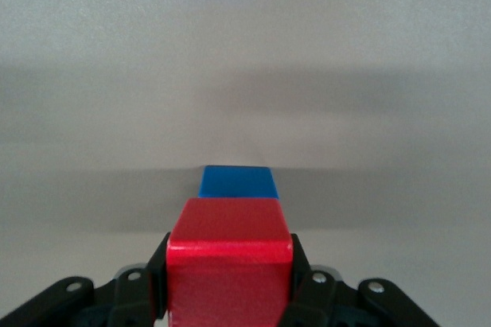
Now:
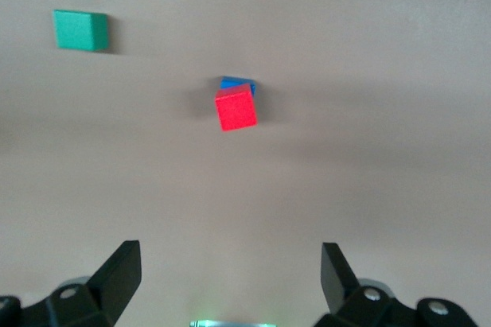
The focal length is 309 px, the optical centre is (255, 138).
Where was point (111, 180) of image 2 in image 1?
out of view
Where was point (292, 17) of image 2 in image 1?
[345, 37]
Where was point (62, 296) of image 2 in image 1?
on the gripper
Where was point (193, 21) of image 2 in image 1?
[128, 62]
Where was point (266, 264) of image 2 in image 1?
out of view
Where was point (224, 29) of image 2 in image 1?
[198, 73]
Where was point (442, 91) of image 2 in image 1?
out of view
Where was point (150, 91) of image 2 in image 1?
[54, 210]
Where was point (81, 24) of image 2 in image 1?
out of view
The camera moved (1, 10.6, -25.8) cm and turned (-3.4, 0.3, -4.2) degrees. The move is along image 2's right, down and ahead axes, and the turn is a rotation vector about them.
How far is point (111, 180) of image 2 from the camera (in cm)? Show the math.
Match in image 1: out of view, so can't triangulate
Estimated depth ≈ 54.8 cm
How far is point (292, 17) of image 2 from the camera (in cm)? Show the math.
Match in image 1: (345, 37)
Lens distortion: small
With the camera's turn undone = (345, 37) rotated by (3.4, -0.3, 4.2) degrees = (353, 23)
Shift in x = 353 - 292 = 61 px
Pixels from centre = 353 - 255 = 98 px
Depth = (focal length × move right - pixels from centre × move ahead) / shift = (309 × 1 - 98 × (-25.8)) / 61 = (309 - (-2528.4)) / 61 = 2837.4 / 61 = 46.5 cm
